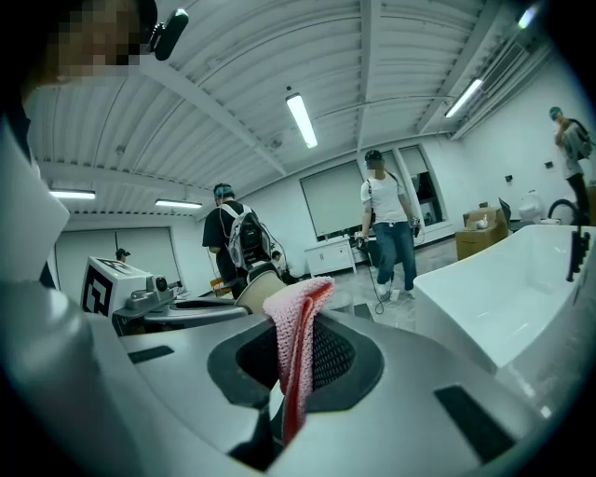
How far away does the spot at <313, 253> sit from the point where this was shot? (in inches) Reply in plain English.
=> The spot at <313, 253> lies at roughly 122.1in from the camera.
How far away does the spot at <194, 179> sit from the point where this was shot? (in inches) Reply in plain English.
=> The spot at <194, 179> lies at roughly 100.8in from the camera.
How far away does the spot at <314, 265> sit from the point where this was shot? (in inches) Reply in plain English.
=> The spot at <314, 265> lies at roughly 123.0in from the camera.
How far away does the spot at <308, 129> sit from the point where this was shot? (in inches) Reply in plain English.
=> The spot at <308, 129> lies at roughly 71.9in from the camera.
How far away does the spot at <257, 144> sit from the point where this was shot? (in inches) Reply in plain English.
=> The spot at <257, 144> lies at roughly 82.2in from the camera.
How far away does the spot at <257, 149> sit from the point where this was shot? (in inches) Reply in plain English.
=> The spot at <257, 149> lies at roughly 85.6in from the camera.
